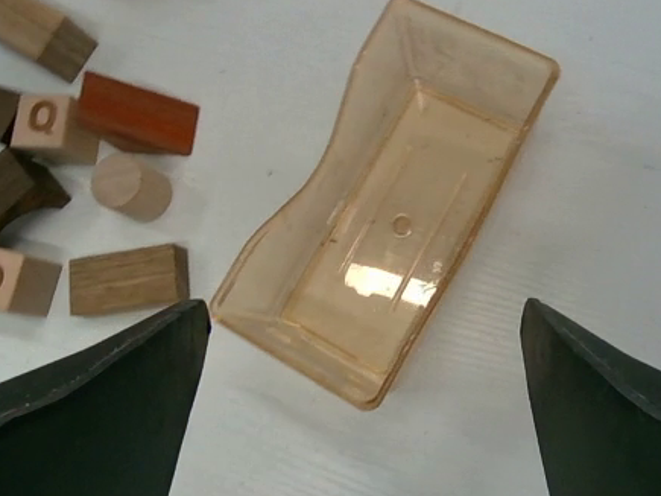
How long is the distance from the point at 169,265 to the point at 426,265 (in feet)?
0.43

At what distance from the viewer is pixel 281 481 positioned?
0.29 meters

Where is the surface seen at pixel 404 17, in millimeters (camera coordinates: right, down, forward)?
(32, -100, 255)

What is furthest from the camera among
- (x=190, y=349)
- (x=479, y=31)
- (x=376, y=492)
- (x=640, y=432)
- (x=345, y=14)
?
(x=345, y=14)

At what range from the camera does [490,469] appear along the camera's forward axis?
271mm

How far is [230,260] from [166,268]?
3.2 centimetres

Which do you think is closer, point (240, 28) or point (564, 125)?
point (564, 125)

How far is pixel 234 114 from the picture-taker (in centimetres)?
33.7

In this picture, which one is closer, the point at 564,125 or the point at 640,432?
the point at 640,432

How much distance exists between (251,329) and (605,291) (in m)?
0.17

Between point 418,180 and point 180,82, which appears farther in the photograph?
point 180,82

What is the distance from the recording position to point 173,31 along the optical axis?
357mm

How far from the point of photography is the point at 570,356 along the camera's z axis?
107 mm

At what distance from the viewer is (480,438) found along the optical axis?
275mm

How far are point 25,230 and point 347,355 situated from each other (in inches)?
7.81

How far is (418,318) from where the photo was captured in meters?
0.29

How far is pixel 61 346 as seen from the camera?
33.2cm

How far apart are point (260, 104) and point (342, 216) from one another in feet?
0.27

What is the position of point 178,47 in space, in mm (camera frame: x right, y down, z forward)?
(-87, -116, 354)

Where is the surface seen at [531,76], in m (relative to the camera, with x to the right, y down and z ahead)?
(0.084, -0.071, 0.242)

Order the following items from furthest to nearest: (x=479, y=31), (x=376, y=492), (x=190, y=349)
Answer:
(x=376, y=492), (x=479, y=31), (x=190, y=349)

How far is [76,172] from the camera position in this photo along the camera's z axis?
0.35 meters

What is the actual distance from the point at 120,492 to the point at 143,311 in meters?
0.22
